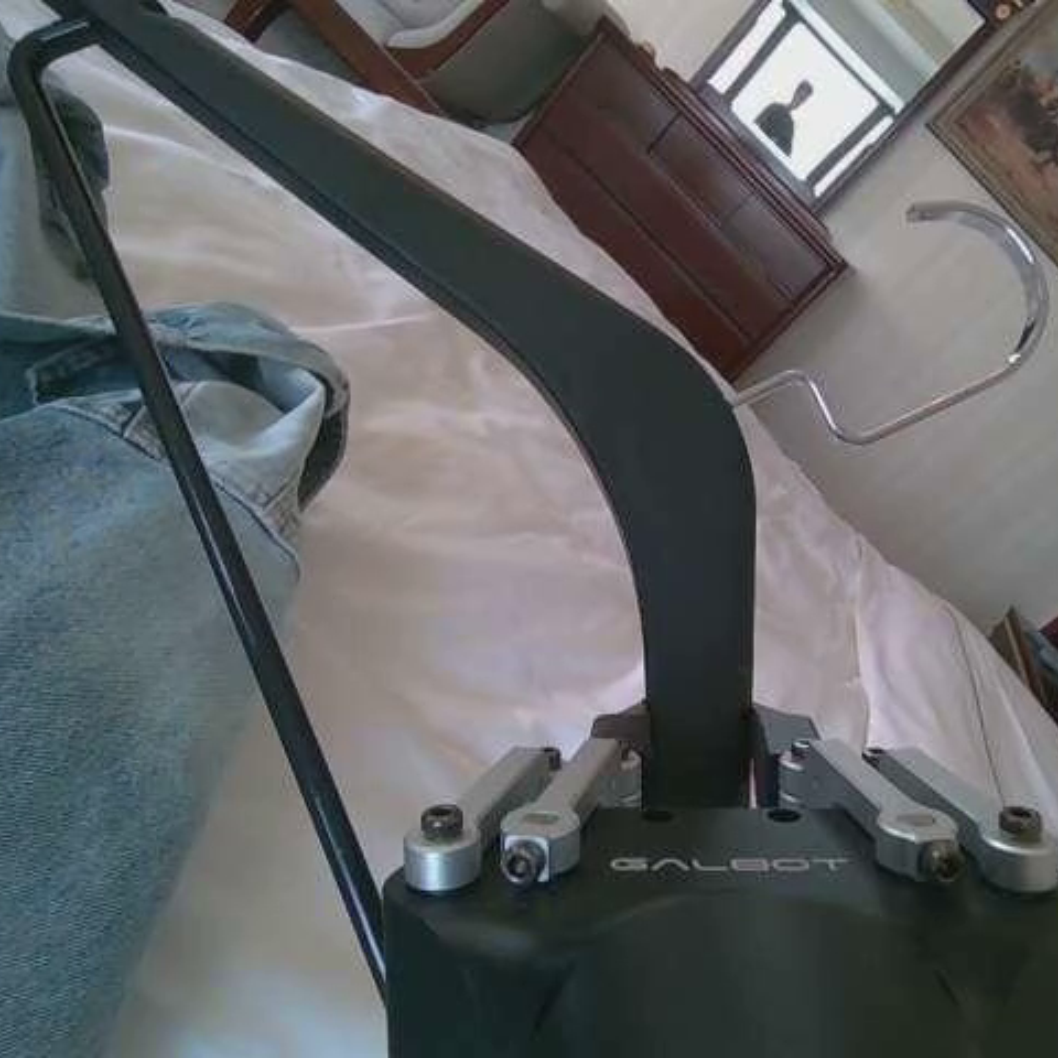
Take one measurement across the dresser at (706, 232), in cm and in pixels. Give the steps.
True span ≈ 114.5 cm
Edge pixels: (562, 83), (792, 321)
Span in the image = sqrt((792 - 562)^2 + (321 - 83)^2) = 331 px
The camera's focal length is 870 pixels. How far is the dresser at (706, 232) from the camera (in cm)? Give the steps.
Distance from the camera = focal length * true span / span in the image = 870 * 114.5 / 331 = 301.0 cm
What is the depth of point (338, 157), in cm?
20.1
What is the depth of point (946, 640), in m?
1.26
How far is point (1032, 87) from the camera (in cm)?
305.6
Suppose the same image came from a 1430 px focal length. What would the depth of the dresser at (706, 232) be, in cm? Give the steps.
Distance from the camera = focal length * true span / span in the image = 1430 * 114.5 / 331 = 494.7 cm
